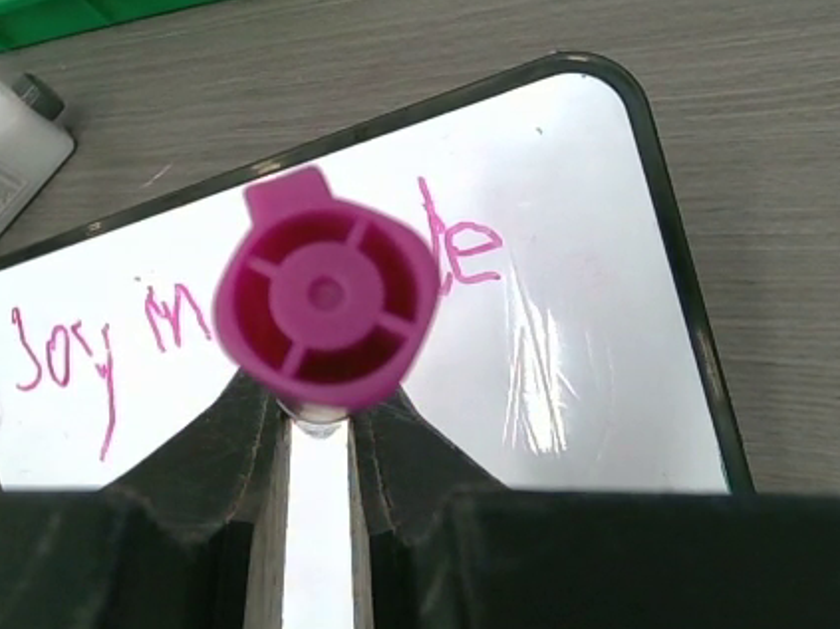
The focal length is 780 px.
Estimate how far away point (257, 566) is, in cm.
7.0
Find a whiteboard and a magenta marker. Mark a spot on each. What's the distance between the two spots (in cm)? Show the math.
Whiteboard: at (566, 368), depth ~ 22.3 cm
Magenta marker: at (324, 304), depth ~ 5.9 cm
Offset across the image ~ 7.2 cm
Depth offset = 22.3 - 5.9 = 16.4 cm
Total distance = sqrt(offset across the image**2 + depth offset**2) = sqrt(7.2**2 + 16.4**2) = 17.9 cm
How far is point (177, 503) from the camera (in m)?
0.075
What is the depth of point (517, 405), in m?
0.231
